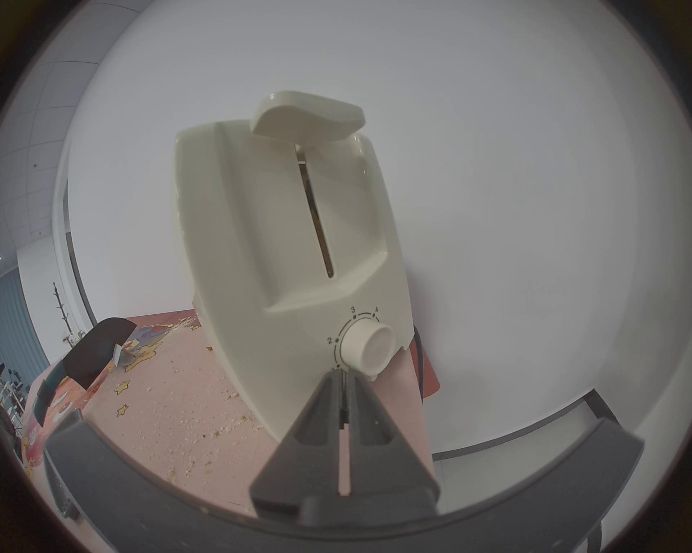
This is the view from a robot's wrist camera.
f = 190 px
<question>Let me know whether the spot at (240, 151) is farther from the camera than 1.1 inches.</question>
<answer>yes</answer>
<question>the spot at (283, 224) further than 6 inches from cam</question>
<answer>no</answer>
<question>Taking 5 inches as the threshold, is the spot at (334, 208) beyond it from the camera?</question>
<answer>no</answer>
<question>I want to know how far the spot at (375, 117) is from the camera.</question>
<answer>8.6 inches</answer>
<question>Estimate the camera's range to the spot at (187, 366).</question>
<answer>6.4 inches</answer>
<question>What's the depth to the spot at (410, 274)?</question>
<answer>11.4 inches</answer>
